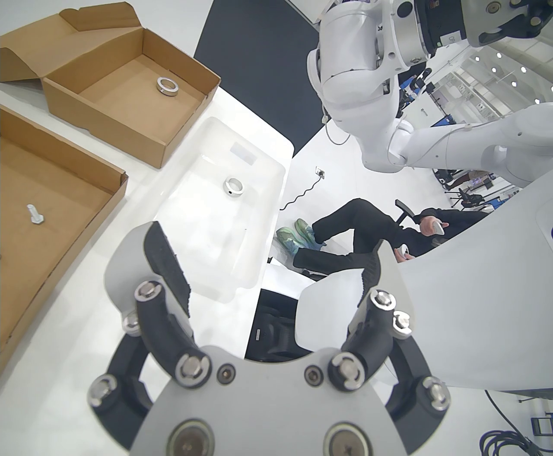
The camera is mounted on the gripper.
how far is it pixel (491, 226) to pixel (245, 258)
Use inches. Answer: 16.0
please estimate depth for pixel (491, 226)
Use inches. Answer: 11.0
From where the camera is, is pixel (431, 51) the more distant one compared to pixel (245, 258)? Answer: no
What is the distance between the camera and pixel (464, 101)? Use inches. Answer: 195.3
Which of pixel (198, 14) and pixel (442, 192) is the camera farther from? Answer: pixel (442, 192)
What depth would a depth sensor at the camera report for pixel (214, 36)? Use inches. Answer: 36.0
